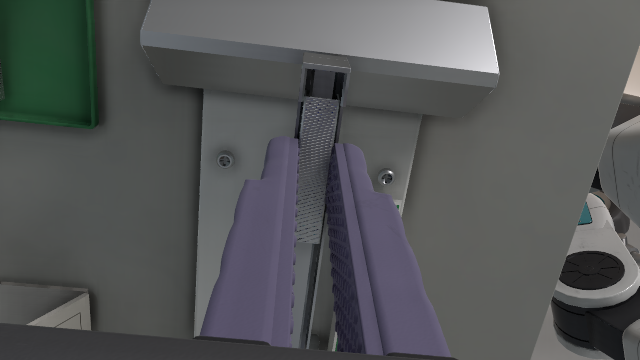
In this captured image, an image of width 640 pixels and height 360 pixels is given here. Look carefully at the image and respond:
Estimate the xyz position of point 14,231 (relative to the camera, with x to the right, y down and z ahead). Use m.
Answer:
(-0.174, 0.029, 0.304)

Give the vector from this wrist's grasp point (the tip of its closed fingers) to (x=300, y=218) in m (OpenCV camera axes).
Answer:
(-0.005, 0.020, 0.004)

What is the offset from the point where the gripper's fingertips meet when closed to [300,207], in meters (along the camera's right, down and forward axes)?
(-0.005, 0.015, 0.003)

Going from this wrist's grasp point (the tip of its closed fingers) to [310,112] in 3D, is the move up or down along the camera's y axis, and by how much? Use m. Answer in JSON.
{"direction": "up", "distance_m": 0.021}

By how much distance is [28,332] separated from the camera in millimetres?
74

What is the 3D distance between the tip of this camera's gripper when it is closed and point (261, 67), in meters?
0.053

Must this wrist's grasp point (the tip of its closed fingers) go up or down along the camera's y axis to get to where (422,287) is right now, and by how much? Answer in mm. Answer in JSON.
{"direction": "down", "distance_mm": 28}

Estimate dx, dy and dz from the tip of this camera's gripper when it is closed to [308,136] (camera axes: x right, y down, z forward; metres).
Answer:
(-0.001, -0.012, -0.009)

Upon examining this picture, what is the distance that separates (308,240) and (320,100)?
0.058 m

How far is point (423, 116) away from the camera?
0.923 ft

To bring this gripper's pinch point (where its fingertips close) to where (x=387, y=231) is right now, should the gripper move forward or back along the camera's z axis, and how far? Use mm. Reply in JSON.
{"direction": "back", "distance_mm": 68}

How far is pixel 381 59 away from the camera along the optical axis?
222mm

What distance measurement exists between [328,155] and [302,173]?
0.012 m

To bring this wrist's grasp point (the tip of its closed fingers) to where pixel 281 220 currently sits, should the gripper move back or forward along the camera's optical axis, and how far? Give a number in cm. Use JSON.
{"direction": "back", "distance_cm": 7.1}

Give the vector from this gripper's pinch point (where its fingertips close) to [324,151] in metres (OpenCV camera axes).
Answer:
(0.005, -0.007, -0.006)

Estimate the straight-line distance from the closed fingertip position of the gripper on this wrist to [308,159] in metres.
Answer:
0.006

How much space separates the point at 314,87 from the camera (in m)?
0.197

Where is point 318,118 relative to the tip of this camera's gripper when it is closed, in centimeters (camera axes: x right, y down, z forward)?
(0.2, -1.8, -1.1)

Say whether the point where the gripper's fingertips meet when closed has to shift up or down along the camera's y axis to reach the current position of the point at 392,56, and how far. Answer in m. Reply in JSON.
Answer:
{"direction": "up", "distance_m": 0.047}
